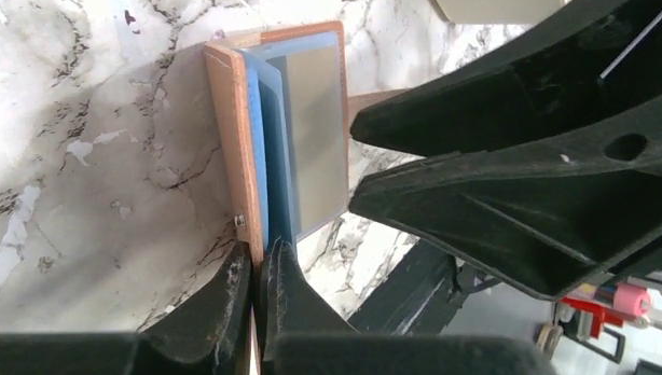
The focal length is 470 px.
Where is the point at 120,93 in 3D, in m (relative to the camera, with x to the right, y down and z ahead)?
(-0.071, -0.032, 0.151)

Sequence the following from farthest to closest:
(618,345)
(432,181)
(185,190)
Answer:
1. (618,345)
2. (185,190)
3. (432,181)

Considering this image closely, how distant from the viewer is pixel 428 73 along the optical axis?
0.328 metres

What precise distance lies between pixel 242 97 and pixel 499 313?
1.883ft

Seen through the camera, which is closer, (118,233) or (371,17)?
(118,233)

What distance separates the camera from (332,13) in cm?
23.3

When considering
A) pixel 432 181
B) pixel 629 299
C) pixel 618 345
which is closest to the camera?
pixel 432 181

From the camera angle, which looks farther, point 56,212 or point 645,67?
point 645,67

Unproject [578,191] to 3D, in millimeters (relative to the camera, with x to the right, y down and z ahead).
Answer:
(77, 1, 153)

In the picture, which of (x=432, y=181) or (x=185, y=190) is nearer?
(x=432, y=181)

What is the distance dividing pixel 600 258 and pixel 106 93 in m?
0.167

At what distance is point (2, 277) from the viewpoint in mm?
131

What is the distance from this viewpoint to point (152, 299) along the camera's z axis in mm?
177

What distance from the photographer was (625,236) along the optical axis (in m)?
0.147

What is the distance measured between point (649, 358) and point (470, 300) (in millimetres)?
2635

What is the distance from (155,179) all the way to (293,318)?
10.7 centimetres

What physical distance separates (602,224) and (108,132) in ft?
0.535

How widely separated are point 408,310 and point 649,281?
0.536 meters

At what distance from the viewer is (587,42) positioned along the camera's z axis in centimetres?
16.3

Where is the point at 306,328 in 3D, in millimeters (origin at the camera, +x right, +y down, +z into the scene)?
(-4, 24, 79)

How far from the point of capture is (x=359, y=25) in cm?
25.4

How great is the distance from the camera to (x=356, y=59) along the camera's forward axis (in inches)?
10.13

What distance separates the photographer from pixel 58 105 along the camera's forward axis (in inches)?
5.33
